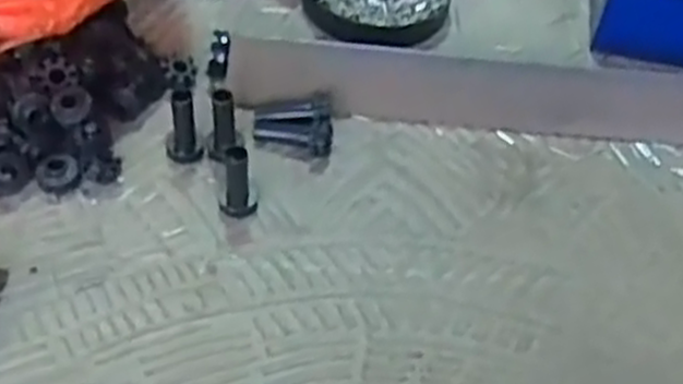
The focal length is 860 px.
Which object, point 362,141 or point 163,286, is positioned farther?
point 362,141

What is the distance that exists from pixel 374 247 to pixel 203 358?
95mm

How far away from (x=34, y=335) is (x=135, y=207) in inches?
3.04

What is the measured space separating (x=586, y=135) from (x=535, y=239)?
84mm

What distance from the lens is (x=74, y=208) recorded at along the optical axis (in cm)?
39.5

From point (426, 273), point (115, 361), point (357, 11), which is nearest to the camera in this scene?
point (115, 361)

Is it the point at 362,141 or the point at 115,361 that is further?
the point at 362,141

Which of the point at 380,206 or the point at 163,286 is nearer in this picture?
the point at 163,286

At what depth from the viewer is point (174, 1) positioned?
501 millimetres

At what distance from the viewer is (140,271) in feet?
1.228

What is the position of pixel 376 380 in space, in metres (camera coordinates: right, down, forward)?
(0.014, 0.076, 0.348)

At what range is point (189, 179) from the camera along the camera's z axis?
41.1 centimetres

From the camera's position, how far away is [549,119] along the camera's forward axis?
0.455m

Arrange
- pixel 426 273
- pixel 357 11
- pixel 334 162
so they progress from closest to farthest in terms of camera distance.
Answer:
pixel 426 273
pixel 334 162
pixel 357 11

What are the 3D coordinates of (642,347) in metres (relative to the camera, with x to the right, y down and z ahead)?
(0.128, 0.066, 0.366)

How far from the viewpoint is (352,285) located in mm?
379

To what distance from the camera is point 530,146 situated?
1.466 feet

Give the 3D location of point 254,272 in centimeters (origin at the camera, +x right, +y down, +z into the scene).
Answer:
(-3.8, 3.5, 37.8)

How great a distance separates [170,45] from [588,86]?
0.223 m

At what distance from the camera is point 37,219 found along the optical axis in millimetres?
389

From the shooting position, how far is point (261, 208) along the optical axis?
402mm

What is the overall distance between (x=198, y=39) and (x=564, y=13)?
8.64 inches

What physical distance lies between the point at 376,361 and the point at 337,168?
0.352 feet
